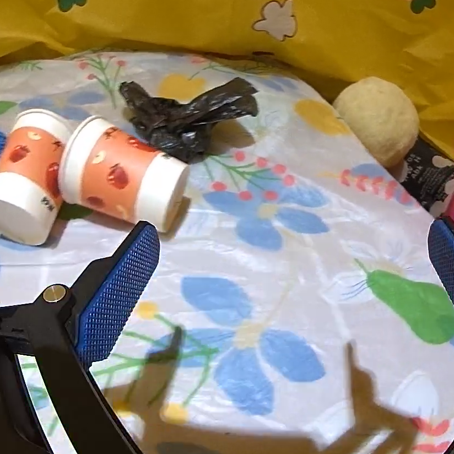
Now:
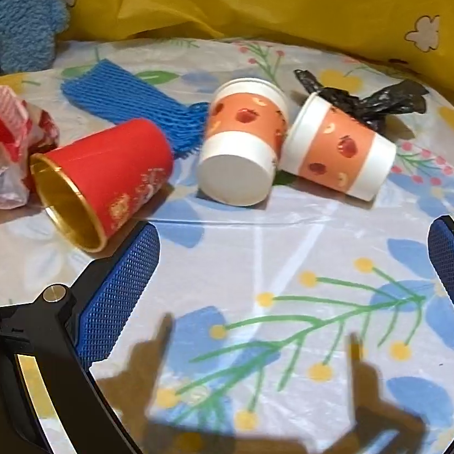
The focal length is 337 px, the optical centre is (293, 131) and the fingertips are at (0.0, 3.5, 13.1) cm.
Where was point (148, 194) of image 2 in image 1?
out of view
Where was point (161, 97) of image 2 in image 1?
out of view
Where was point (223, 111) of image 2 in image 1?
[4, 149]
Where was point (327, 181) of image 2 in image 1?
[113, 213]
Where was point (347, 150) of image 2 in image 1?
[118, 181]
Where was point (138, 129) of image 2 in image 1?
out of view
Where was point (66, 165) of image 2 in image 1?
out of view
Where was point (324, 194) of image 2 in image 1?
[118, 227]
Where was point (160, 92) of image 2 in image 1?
out of view
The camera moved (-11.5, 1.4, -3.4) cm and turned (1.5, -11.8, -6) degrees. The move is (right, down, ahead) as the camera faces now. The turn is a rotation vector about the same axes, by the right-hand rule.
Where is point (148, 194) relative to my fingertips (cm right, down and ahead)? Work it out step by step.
Match in image 1: out of view, so can't triangulate
Depth ≈ 19.8 cm
Right of the camera ≈ -9.3 cm
Down from the camera ≈ 4.0 cm
From the fingertips = (right, down, depth) − fingertips = (-9.3, 4.0, 19.8) − (0.0, 3.5, 13.1) = (-9.3, 0.5, 6.7) cm
Would the fingertips close on that exact spot? no
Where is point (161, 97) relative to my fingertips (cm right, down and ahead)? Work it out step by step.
Match in image 1: out of view, so can't triangulate
Depth ≈ 33.0 cm
Right of the camera ≈ -13.8 cm
Down from the camera ≈ -3.6 cm
From the fingertips = (right, down, depth) − fingertips = (-13.8, -3.6, 33.0) − (0.0, 3.5, 13.1) = (-13.8, -7.1, 19.9) cm
Would the fingertips close on that exact spot? no
